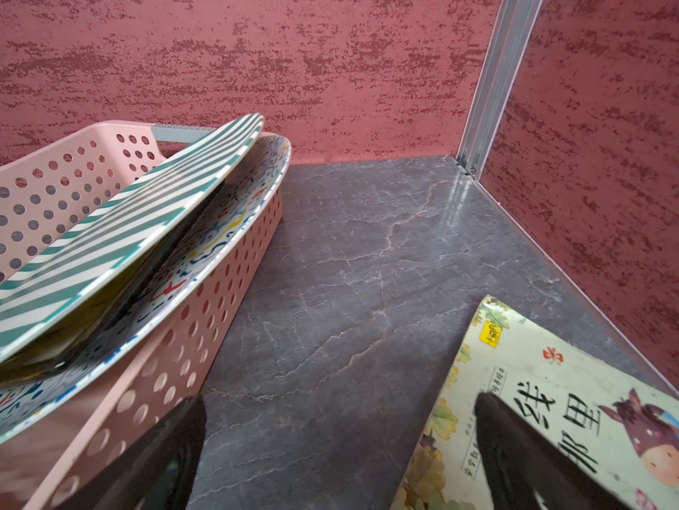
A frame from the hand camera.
Is the spot at pixel (407, 314) out past 10 centimeters from the camera?

yes

Is the spot at pixel (347, 317) out past 10 centimeters from the camera?

yes

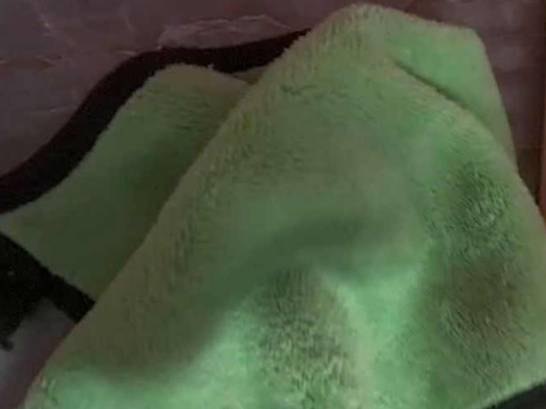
Is the spot at pixel (494, 55) out past 10 centimeters from the camera?

yes

Is the spot at pixel (182, 44) out past 10 centimeters from the camera?

yes

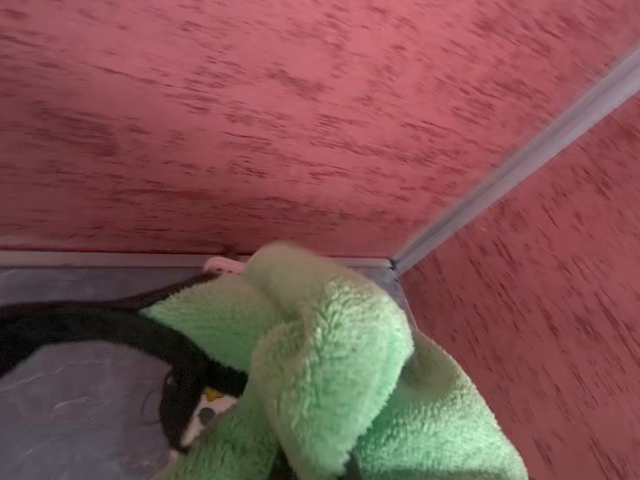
Is the spot at pixel (413, 40) out past 76 centimeters from the camera?

no

Is the spot at pixel (243, 151) out past 100 centimeters from the camera?

no

